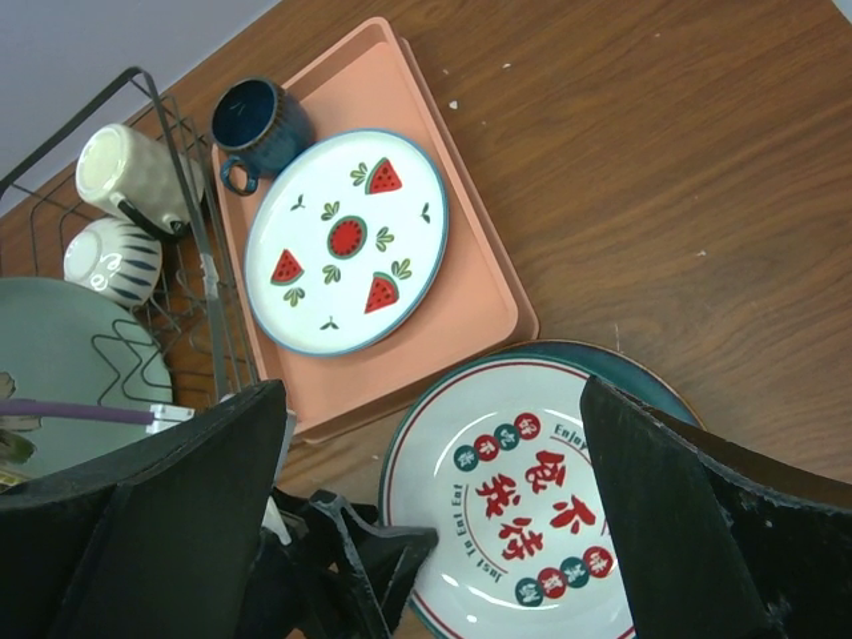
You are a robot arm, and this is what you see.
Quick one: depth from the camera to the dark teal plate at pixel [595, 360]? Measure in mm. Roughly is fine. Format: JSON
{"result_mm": 347}
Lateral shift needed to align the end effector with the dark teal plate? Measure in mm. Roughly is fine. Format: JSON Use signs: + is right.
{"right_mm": 107}
